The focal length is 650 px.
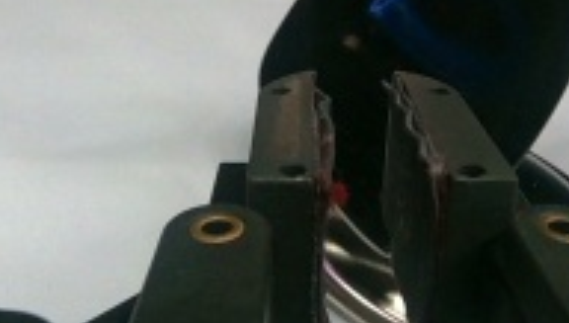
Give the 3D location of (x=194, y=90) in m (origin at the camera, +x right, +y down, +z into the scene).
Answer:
(-0.038, -0.030, 0.270)

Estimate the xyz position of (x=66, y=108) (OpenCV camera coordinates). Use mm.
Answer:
(-81, -20, 240)

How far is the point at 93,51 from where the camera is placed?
277 millimetres

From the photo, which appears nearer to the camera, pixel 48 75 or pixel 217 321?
pixel 217 321

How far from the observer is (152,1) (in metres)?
0.334

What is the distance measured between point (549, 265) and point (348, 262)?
132mm

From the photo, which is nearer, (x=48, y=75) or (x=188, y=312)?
(x=188, y=312)

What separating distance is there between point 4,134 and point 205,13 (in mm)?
147

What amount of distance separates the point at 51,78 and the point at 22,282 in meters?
0.106

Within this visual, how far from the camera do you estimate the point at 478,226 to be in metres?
0.076

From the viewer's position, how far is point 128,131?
9.31 inches

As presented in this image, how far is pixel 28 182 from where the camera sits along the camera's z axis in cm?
20.3

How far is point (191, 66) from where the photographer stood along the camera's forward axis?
0.942 ft

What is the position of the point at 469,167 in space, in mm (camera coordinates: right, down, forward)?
(23, 1, 78)

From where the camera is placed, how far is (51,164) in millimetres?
211

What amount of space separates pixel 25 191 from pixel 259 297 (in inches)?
6.21

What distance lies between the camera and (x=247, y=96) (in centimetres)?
27.8

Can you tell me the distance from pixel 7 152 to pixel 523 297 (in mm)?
185

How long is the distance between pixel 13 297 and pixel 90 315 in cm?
2.0

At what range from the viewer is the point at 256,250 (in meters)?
0.070
